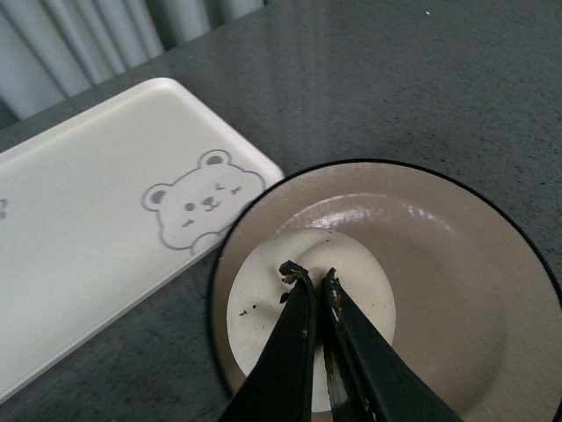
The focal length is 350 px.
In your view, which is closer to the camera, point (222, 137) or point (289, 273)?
point (289, 273)

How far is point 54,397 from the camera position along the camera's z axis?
0.245 m

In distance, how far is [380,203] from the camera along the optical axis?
0.908ft

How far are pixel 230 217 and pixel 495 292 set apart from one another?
0.216 m

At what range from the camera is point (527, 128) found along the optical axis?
0.355 meters

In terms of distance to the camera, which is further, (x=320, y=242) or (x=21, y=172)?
(x=21, y=172)

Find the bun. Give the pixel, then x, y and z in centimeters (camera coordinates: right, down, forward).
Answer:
(264, 304), at (-0.5, 2.7, 10.6)

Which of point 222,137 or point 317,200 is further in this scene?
point 222,137

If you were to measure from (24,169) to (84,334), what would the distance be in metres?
0.242

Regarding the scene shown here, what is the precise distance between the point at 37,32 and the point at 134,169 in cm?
20.5

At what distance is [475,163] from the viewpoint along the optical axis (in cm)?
33.4

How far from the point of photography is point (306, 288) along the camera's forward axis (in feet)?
0.297

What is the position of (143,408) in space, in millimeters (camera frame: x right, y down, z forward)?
(-94, 131, 237)

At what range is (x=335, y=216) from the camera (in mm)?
278

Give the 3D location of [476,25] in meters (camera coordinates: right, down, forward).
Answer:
(0.271, -0.263, 0.480)

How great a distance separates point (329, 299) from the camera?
0.283 ft

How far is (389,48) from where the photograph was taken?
467 millimetres

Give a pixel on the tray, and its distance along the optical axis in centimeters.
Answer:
(89, 202), 35.8 centimeters

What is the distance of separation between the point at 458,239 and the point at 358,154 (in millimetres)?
141
